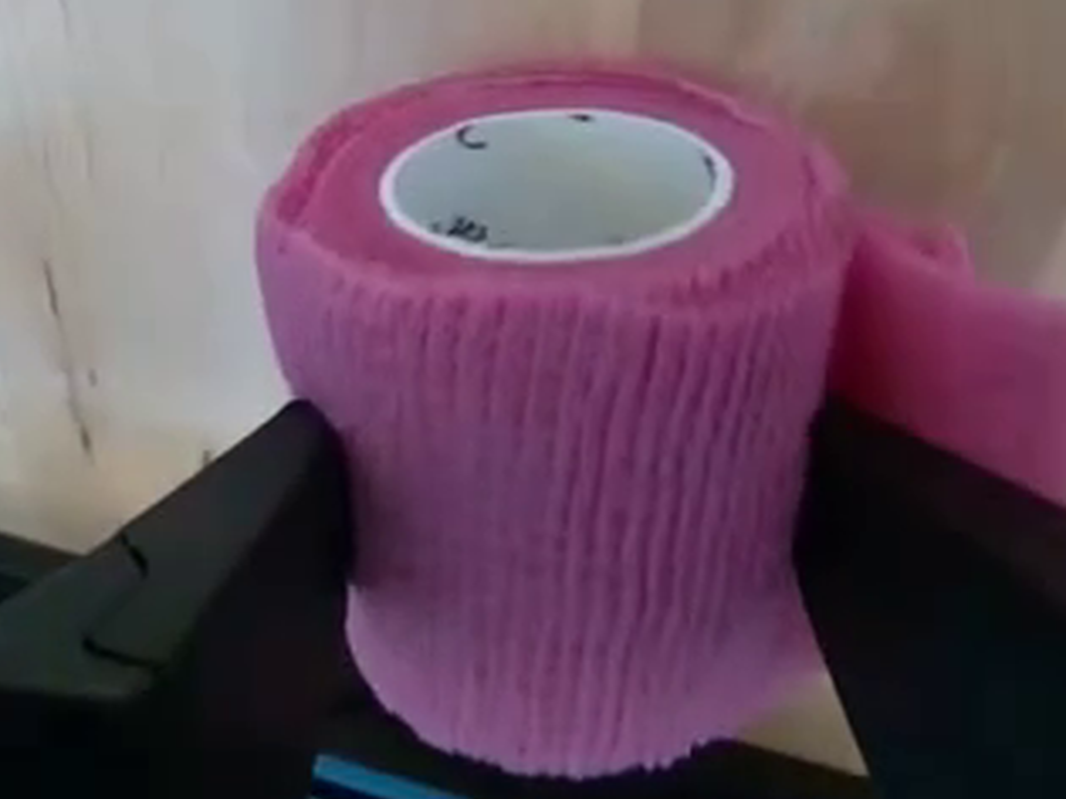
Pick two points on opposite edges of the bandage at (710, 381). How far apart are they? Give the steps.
Actual span ≈ 6.0 cm
Edges: (350, 471), (1046, 299)
Span in pixels = sqrt((1046 - 350)^2 + (471 - 299)^2) = 717 px
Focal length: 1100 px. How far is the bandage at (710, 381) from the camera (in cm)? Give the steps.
Depth = focal length * actual span / span in pixels = 1100 * 6.0 / 717 = 9.2 cm
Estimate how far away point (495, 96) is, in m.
0.110
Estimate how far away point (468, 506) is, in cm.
9.1
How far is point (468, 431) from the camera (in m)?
0.088
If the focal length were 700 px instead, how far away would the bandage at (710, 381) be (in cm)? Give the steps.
Depth = focal length * actual span / span in pixels = 700 * 6.0 / 717 = 5.9 cm
